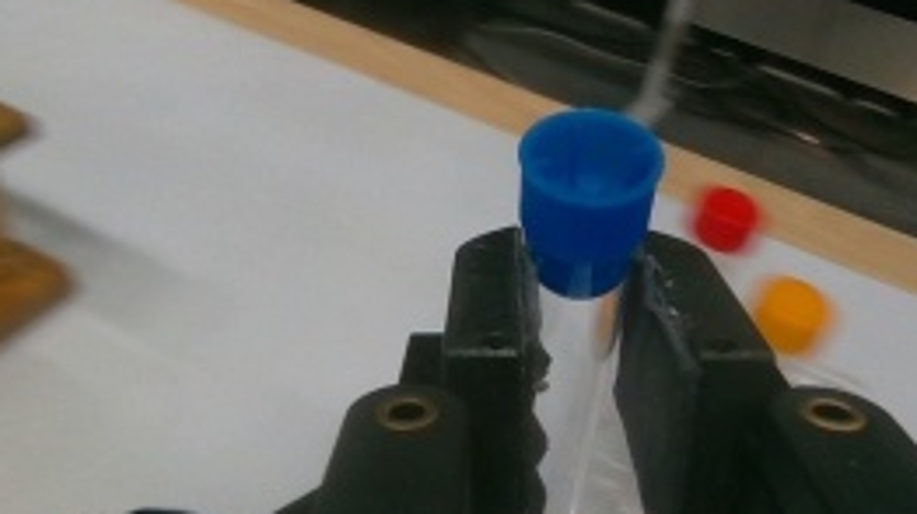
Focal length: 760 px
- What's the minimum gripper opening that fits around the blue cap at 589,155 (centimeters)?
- 1.3cm.
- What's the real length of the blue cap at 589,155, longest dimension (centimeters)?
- 2.0cm.
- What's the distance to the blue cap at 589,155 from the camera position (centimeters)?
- 7.6cm.
